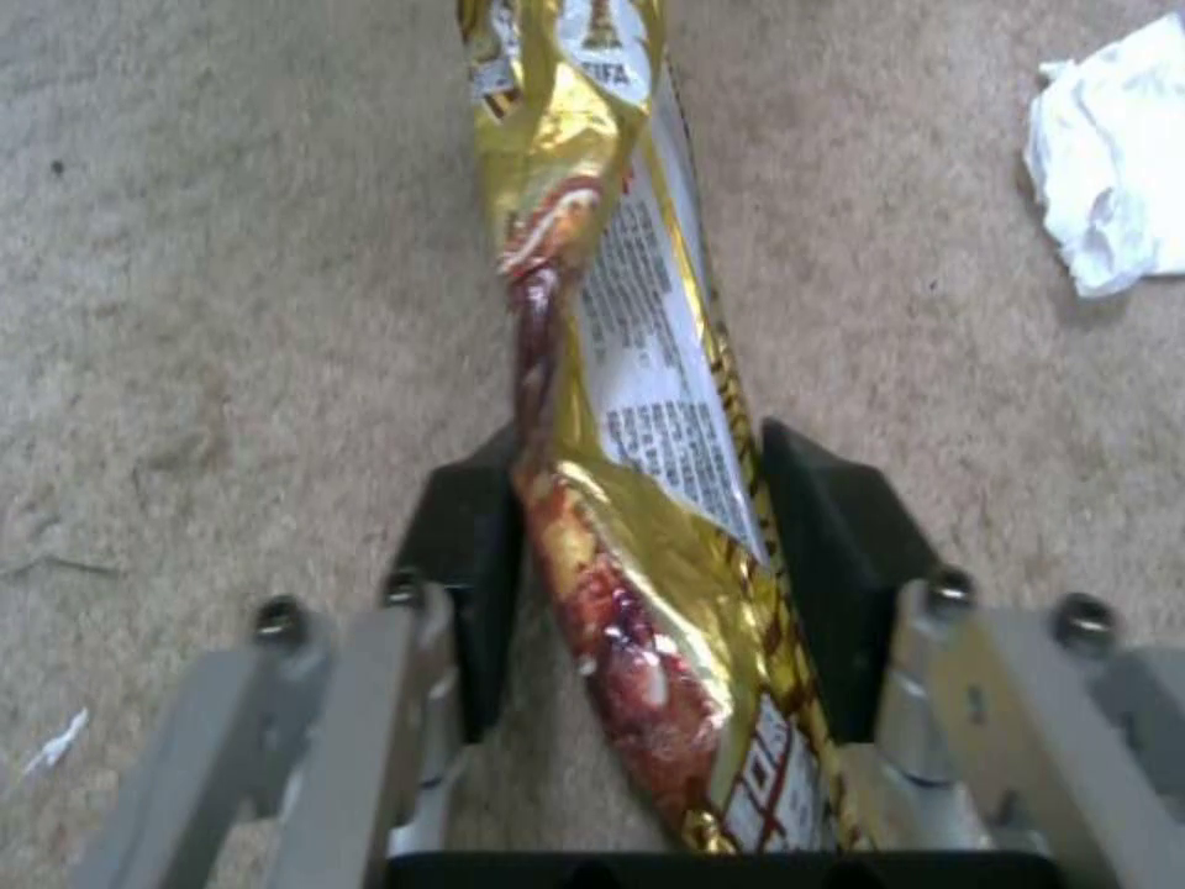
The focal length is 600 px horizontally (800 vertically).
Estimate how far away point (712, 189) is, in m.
0.166
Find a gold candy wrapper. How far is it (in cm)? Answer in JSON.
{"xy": [640, 485], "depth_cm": 10.4}
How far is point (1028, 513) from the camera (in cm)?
14.4
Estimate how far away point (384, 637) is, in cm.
7.5
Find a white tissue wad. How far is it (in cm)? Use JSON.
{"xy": [1105, 152], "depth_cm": 17.4}
